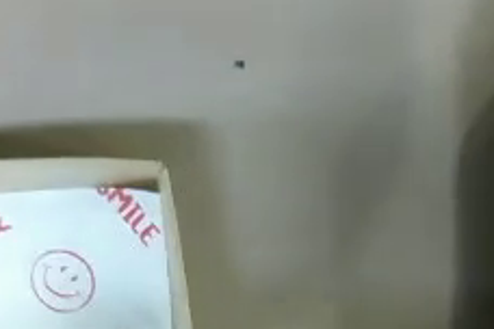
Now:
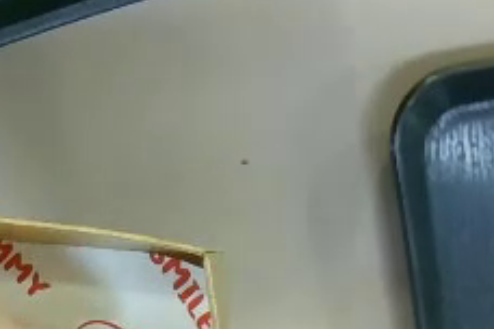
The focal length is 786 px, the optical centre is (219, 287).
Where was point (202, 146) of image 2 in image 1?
[178, 25]
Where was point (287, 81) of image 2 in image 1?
out of view
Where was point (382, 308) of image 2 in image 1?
out of view
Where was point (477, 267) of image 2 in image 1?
out of view
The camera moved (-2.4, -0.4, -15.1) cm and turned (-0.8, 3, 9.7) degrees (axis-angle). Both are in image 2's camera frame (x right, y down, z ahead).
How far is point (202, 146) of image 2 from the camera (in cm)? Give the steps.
Same point in image 1: (178, 25)
Lens distortion: too large to triangulate
Depth by eye ~ 34.1 cm
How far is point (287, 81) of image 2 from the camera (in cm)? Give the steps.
Same point in image 1: out of view, so can't triangulate
Depth by eye ~ 33.1 cm
